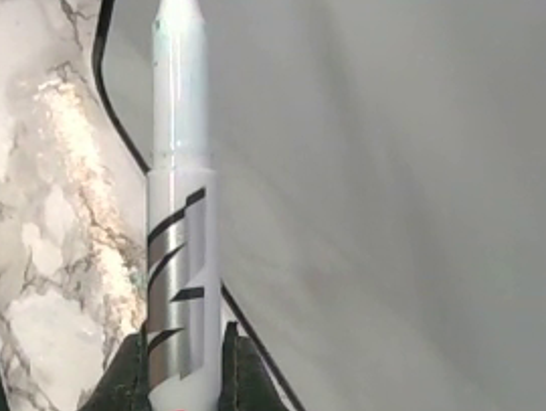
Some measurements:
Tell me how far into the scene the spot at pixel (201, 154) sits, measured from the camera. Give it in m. I'd estimate 0.105 m.
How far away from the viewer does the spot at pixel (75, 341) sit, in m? I'd estimate 0.352 m.
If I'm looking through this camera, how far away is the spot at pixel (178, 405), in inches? About 4.1 in.
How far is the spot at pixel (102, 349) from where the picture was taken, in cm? Depth: 34.9 cm.
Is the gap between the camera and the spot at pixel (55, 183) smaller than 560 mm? Yes.
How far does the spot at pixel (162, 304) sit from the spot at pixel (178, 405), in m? Around 0.014 m, point to point.
